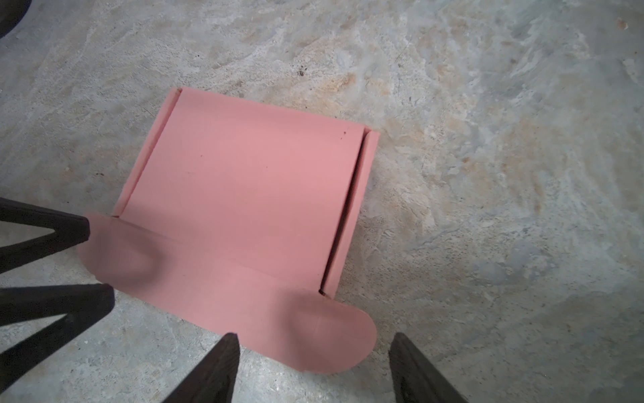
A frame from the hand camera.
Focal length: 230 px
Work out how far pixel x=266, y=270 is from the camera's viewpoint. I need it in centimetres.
around 13.1 centimetres
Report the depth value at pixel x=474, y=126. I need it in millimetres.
around 179 millimetres
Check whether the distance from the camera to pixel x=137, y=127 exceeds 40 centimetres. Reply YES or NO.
NO
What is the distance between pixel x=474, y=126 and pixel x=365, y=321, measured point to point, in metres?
around 0.167 metres
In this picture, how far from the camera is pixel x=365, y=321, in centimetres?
around 12.0 centimetres
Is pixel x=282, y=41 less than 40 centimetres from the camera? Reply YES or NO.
YES
